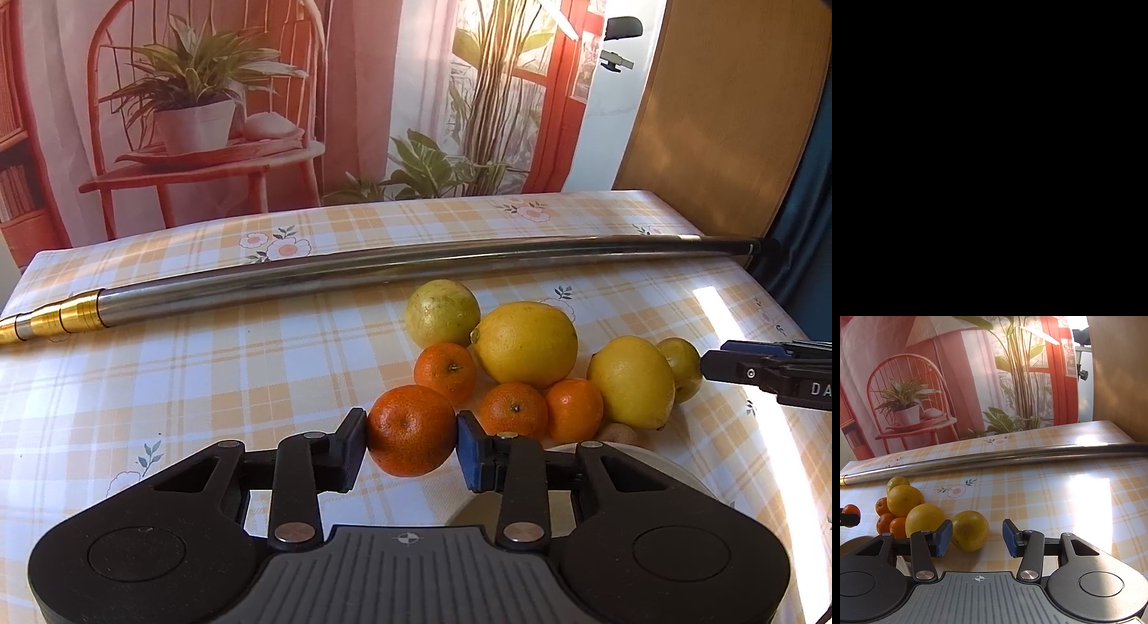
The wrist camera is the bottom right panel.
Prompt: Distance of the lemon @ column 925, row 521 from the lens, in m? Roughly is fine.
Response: Roughly 0.18 meters.

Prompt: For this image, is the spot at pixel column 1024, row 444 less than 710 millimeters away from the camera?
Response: Yes

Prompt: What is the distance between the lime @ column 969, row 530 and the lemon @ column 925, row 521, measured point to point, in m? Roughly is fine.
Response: Estimated: 0.05 meters.

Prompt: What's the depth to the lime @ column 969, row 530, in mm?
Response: Its depth is about 171 millimeters.

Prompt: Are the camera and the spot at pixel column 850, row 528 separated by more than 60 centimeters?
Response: No

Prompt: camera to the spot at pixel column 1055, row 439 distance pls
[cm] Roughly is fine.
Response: That's 37 centimeters.

